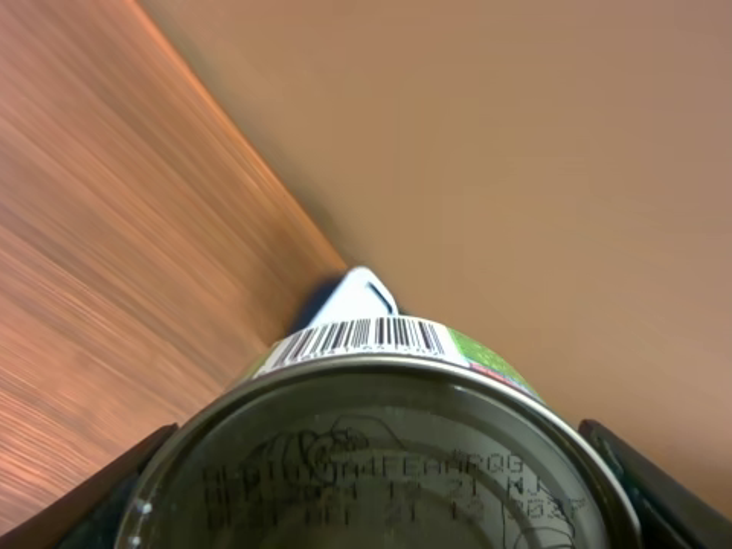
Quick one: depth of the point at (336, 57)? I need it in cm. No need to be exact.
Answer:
47
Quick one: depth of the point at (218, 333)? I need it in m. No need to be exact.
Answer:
0.50
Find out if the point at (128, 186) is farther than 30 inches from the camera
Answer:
No.
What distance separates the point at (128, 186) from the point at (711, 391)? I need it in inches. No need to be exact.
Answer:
28
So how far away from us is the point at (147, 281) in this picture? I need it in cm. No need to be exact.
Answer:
45
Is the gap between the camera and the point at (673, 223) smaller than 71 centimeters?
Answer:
Yes.
